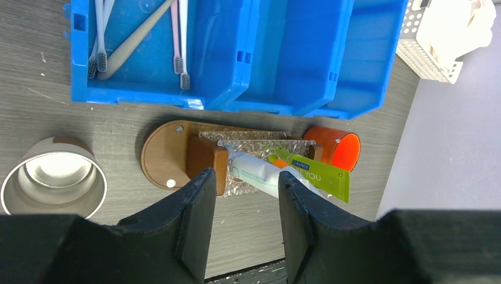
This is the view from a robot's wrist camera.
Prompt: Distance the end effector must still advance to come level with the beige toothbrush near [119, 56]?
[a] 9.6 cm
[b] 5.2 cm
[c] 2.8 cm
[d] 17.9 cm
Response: d

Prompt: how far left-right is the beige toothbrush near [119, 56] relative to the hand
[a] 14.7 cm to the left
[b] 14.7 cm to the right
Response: a

